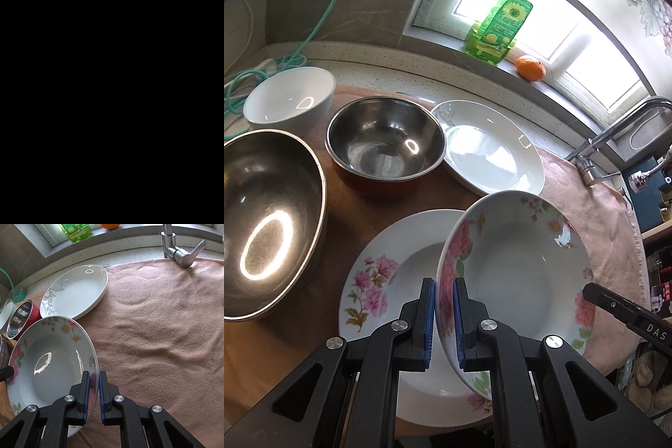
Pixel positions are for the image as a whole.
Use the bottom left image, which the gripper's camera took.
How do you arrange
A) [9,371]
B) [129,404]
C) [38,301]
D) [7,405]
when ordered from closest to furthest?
[129,404] → [9,371] → [7,405] → [38,301]

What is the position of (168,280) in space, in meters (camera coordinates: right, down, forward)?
(0.121, -0.114, 0.218)

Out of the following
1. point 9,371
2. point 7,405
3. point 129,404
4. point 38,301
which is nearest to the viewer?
point 129,404

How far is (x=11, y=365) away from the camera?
15.8 centimetres

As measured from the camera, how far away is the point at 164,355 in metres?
0.171

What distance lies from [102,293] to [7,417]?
417 millimetres

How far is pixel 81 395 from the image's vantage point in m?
0.079

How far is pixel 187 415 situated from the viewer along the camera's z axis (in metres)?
0.124

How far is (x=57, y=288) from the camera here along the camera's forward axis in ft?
0.978

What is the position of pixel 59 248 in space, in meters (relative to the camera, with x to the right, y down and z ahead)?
(-0.196, -0.364, 0.376)

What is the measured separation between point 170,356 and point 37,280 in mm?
614

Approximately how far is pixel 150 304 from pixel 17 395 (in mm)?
281

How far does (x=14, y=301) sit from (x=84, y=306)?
1.451 ft

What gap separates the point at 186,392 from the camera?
14.0cm

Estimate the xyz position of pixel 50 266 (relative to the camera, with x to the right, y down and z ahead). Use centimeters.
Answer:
(-24.7, -30.4, 42.1)

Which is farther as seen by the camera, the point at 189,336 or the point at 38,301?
the point at 38,301

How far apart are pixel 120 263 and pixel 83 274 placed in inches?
5.27

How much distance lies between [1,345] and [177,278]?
42.3 centimetres

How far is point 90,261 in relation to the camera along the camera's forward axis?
39.7 centimetres

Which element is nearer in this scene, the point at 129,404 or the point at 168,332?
the point at 129,404

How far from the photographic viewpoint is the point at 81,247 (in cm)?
36.7

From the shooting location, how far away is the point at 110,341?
7.87 inches

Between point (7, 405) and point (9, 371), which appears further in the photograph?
point (7, 405)
